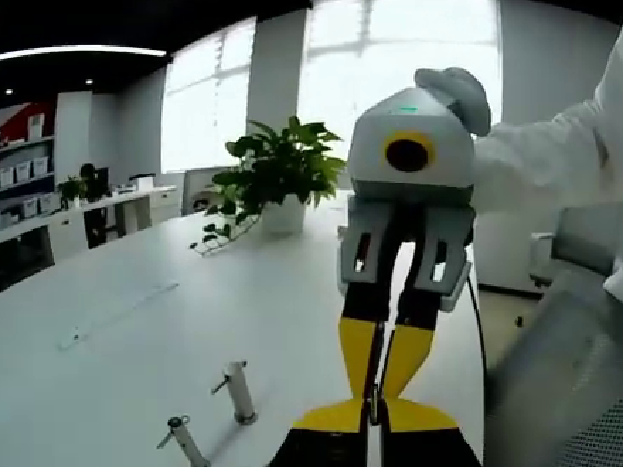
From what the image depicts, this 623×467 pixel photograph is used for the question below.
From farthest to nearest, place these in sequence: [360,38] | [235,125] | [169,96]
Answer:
[169,96]
[235,125]
[360,38]

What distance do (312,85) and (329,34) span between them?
1.824 feet

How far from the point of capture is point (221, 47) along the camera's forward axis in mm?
3120

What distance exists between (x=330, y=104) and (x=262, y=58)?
3.245 ft

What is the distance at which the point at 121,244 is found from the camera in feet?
2.968

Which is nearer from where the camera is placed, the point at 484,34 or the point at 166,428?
the point at 166,428

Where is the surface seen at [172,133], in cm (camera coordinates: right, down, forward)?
(-199.7, -141.7, 372.9)

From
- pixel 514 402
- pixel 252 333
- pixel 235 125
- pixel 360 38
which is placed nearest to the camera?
pixel 514 402

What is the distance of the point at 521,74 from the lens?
65.89 inches

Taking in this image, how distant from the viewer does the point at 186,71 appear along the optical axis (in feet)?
11.350

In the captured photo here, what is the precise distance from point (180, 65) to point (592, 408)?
4755 mm

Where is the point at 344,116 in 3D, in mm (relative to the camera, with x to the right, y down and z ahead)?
(258, -1038, 2506)

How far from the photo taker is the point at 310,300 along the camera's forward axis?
503mm

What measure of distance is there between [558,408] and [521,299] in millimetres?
2286

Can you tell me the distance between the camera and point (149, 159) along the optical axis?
4051 millimetres

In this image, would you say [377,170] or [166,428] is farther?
[166,428]

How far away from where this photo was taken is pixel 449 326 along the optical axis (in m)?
0.402

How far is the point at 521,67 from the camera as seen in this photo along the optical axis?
1657 mm

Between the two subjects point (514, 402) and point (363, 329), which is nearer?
point (363, 329)

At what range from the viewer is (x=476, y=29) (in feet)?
5.909

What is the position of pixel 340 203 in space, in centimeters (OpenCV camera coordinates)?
(14.5, -15.5, 151.0)

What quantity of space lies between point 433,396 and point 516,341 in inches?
4.57

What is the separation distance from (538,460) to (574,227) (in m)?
1.988
